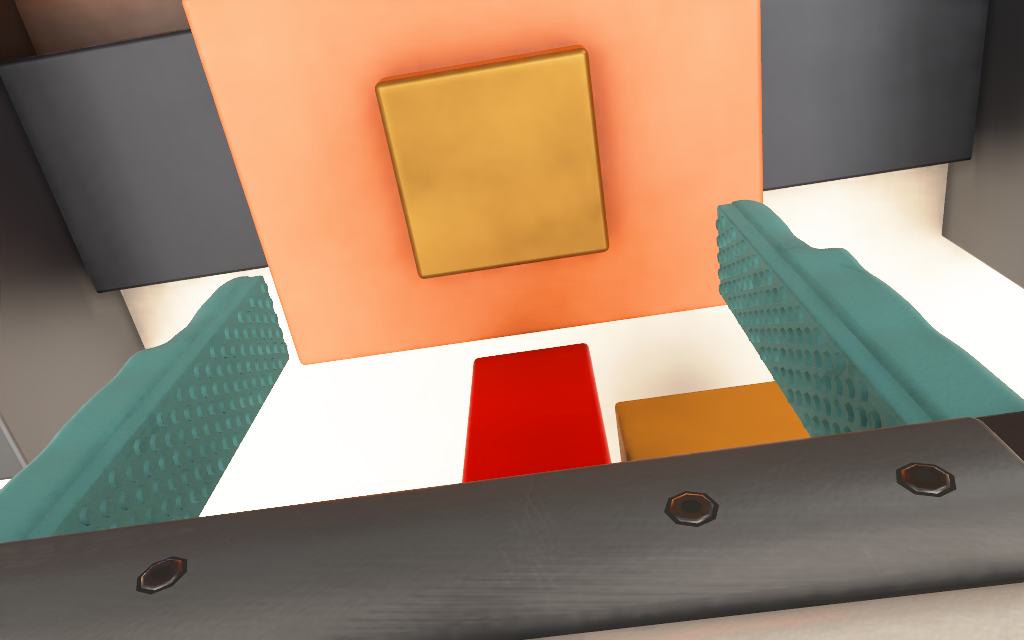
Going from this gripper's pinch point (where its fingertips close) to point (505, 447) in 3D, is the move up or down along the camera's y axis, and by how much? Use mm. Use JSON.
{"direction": "down", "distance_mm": 44}

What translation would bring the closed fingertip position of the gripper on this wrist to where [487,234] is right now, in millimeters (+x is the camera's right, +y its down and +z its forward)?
(-3, -17, 39)

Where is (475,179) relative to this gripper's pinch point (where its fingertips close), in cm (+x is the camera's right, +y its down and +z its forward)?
(-0.6, -3.2, 3.1)

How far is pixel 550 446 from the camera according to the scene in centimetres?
20.3

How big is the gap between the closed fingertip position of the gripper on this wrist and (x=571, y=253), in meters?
0.049

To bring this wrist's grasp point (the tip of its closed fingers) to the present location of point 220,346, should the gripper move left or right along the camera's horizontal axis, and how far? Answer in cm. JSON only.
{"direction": "left", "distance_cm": 5.6}

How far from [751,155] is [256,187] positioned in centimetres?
15.2

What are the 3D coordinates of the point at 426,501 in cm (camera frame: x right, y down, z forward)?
(-0.9, 1.8, 7.5)

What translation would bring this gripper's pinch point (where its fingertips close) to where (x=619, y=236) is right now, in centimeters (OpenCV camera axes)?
(3.9, -1.8, 5.2)

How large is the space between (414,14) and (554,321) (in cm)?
10.4

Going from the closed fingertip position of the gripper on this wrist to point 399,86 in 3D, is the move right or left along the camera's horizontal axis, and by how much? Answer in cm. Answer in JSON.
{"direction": "left", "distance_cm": 2.6}

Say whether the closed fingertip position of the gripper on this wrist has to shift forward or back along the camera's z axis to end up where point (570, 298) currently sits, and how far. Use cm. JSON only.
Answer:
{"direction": "forward", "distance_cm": 6.1}

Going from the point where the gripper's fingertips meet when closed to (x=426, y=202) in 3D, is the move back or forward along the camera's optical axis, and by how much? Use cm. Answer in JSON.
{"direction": "forward", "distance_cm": 3.5}

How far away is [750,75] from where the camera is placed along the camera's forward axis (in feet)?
0.707

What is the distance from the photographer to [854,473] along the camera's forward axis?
2.70 inches

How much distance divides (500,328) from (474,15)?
98mm

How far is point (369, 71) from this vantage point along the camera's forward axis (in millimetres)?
215

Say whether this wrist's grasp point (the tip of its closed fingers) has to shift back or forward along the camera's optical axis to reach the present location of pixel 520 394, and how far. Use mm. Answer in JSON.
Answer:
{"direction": "forward", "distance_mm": 44}

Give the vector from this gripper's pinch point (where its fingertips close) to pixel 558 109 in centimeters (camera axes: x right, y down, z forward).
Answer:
(1.8, -5.0, 2.3)

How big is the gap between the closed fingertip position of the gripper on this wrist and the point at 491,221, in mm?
42
